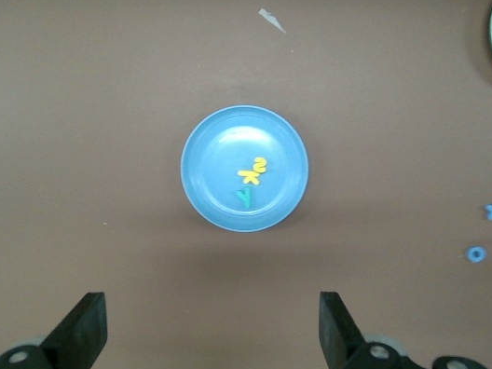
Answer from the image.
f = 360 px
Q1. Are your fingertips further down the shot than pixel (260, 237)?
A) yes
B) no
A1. A) yes

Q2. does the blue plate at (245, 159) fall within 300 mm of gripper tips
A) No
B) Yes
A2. A) No

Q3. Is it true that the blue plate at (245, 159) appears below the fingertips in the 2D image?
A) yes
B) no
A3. B) no

